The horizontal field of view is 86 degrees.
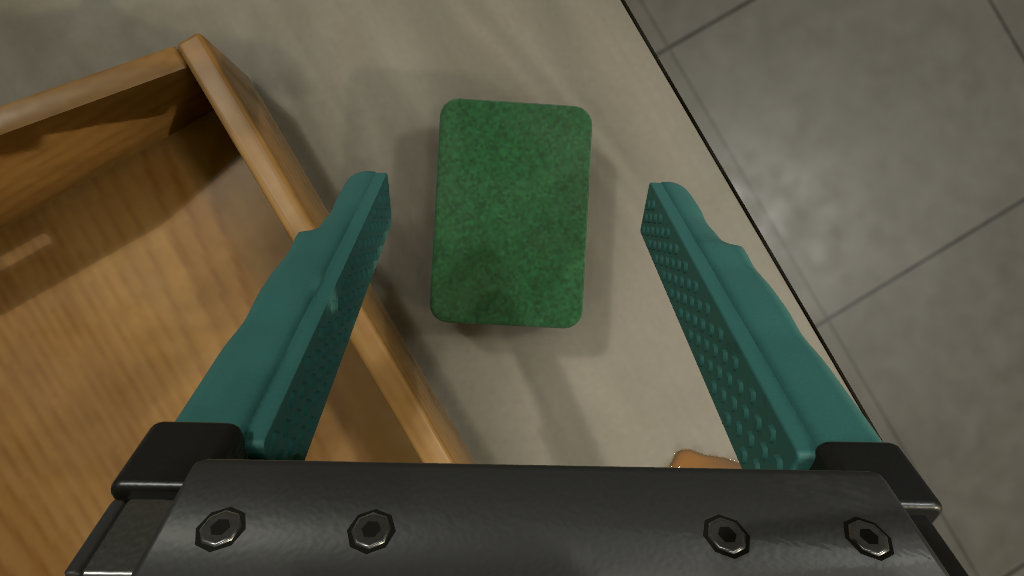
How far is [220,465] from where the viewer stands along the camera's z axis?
6.2 centimetres

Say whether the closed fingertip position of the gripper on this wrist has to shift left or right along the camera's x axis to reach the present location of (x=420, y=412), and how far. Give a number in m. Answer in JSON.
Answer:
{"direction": "left", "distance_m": 0.038}

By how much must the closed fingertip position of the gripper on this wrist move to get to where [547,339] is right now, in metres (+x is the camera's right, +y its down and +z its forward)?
(0.015, 0.051, 0.095)

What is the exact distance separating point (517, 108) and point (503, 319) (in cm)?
8.9

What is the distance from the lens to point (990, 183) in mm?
1060

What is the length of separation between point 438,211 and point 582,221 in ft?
0.20

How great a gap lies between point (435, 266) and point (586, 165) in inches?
3.02

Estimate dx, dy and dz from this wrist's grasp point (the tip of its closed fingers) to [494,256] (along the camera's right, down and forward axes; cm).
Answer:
(-0.9, 1.3, 6.3)

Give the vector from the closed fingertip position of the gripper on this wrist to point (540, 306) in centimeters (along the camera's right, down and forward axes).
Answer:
(1.0, 3.4, 6.3)

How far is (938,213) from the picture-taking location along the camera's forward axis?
105.5cm

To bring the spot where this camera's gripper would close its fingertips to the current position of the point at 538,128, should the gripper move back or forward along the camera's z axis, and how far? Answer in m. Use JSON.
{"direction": "forward", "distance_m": 0.064}

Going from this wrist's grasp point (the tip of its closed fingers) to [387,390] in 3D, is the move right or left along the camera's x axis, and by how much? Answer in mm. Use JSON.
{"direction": "left", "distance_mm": 51}

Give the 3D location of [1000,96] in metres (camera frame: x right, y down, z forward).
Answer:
(0.951, -0.373, 1.064)

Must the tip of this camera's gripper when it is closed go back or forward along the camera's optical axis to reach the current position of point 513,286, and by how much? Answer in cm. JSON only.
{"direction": "forward", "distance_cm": 6.3}

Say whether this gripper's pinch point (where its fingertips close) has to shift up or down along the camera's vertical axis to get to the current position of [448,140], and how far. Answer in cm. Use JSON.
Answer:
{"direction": "up", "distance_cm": 3.6}

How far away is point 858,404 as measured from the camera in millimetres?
267

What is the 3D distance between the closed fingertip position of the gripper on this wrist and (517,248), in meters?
0.06

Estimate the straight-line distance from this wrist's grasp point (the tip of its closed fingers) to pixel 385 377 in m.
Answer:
0.09

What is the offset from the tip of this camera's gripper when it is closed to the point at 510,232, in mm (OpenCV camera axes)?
(-3, 3, 63)

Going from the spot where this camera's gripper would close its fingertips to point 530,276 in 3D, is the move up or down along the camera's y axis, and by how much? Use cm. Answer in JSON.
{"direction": "down", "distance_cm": 2.1}
